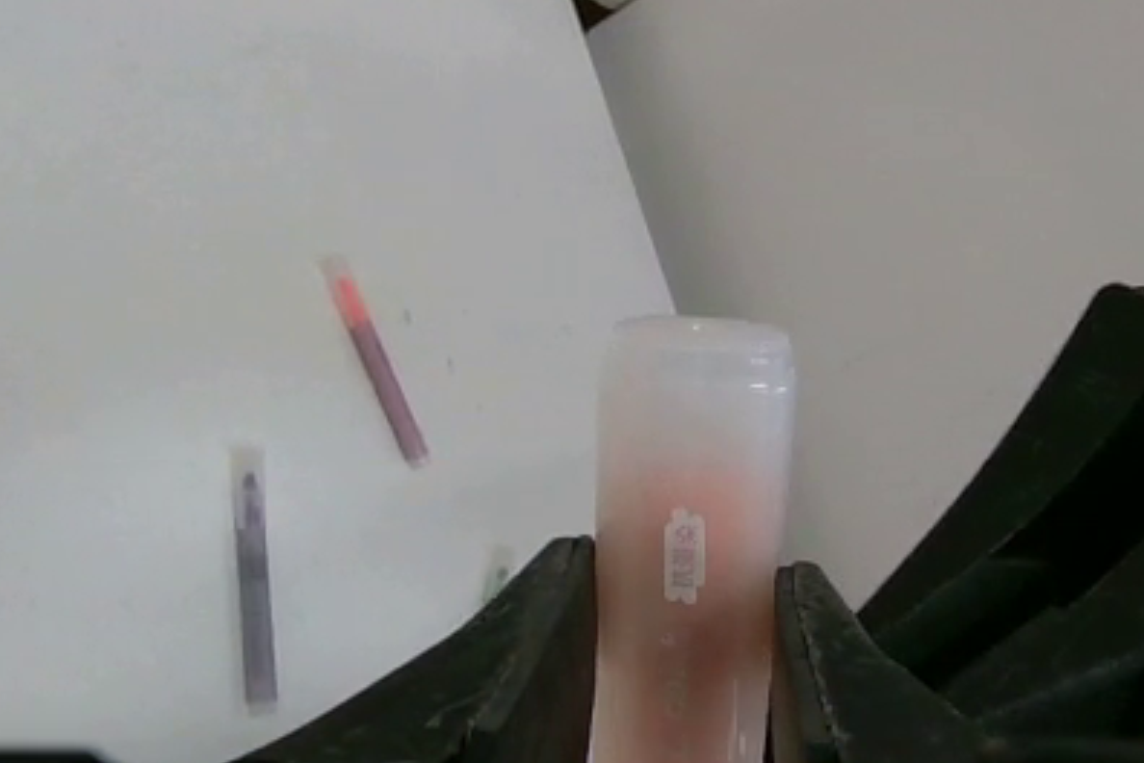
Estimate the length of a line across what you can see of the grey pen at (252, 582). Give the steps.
Physical span ≈ 11.7 cm
Edge pixels: (244, 446), (261, 708)
Apparent span = √((261 - 244)² + (708 - 446)²) = 263 px
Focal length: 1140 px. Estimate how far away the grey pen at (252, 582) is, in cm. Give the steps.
Distance = focal length × physical span / apparent span = 1140 × 11.7 / 263 = 50.7 cm
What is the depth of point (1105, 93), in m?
0.757
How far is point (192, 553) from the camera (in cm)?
47.1
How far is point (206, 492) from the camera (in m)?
0.486
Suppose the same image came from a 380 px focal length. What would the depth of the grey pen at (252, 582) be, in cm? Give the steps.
Distance = focal length × physical span / apparent span = 380 × 11.7 / 263 = 16.9 cm
